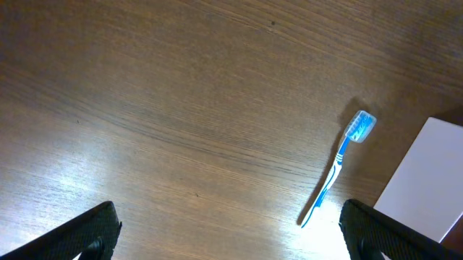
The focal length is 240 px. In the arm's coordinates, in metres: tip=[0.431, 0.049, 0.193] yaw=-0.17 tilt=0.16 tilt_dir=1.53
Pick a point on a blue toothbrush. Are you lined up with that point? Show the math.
Blue toothbrush: at (362, 123)
Spot straight below the gripper: (235, 109)
Error right in the picture ≈ 0.150 m
Error up in the picture ≈ -0.012 m
Picture right, in the arm's axes = (cos(yaw), sin(yaw)) = (cos(-0.17), sin(-0.17)) = (0.986, -0.169)
Picture up, in the arm's axes = (-sin(yaw), cos(yaw)) = (0.169, 0.986)
Move = error right * picture right + error up * picture up = 0.150 * (0.986, -0.169) + (-0.012) * (0.169, 0.986) = (0.146, -0.037) m
Target = tip + move = (0.431, 0.049) + (0.146, -0.037) = (0.577, 0.012) m
Length of the move = sqrt(0.146^2 + (-0.037)^2) = 0.151 m
Lined up (within 0.02 m)? 0.151 >= 0.02, so no
